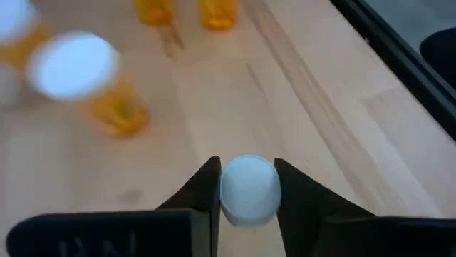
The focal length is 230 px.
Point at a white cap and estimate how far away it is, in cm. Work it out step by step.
Location: (251, 195)
Endpoints: (250, 155), (250, 225)
Size in pixels = 225 - 155 = 70 px
Physical size: about 2.8 cm
Distance = focal length * physical size / size in pixels = 230 * 2.8 / 70 = 9.2 cm
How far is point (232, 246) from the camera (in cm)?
14.8
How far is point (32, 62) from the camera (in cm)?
17.0
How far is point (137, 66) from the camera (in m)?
0.221
